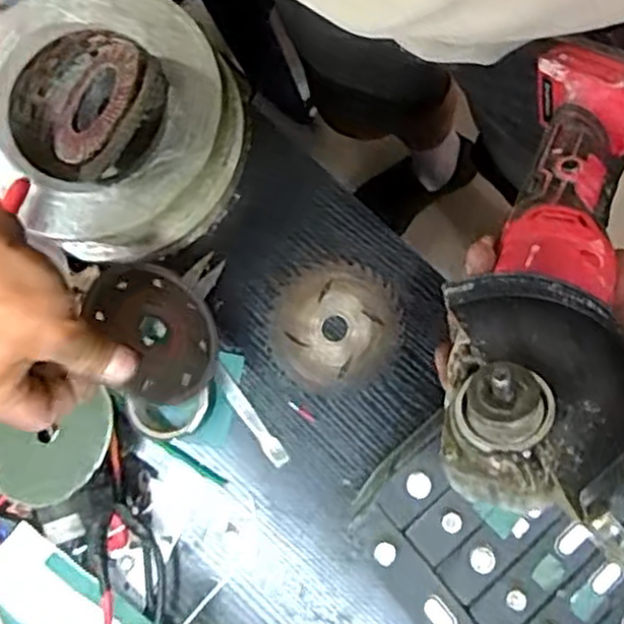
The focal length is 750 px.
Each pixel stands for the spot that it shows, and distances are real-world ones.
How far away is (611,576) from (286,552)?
0.23m

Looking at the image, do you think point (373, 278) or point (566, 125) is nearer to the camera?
point (566, 125)

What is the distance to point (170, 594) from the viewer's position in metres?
0.60

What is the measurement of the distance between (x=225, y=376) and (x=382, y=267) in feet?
0.47

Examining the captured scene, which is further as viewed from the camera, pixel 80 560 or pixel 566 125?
pixel 80 560

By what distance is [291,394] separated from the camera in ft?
1.94

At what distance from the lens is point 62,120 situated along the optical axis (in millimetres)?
578

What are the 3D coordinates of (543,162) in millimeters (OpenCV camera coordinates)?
(143, -92, 441)

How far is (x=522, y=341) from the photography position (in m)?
0.33

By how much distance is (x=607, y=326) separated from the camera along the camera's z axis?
1.050 ft

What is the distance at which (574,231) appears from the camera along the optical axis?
1.252ft

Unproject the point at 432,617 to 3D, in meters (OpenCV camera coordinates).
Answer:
(0.075, 0.177, 0.473)

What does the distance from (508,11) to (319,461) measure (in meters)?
0.36

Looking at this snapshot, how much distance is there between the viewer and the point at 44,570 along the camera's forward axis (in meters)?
0.57

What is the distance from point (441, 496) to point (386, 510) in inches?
1.38

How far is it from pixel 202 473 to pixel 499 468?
0.33 meters

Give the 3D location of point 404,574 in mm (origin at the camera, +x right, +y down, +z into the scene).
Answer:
(59, 154, 479)

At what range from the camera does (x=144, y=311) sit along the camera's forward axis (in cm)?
52.4

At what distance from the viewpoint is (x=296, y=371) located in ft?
1.95

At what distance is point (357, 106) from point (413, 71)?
17.3cm
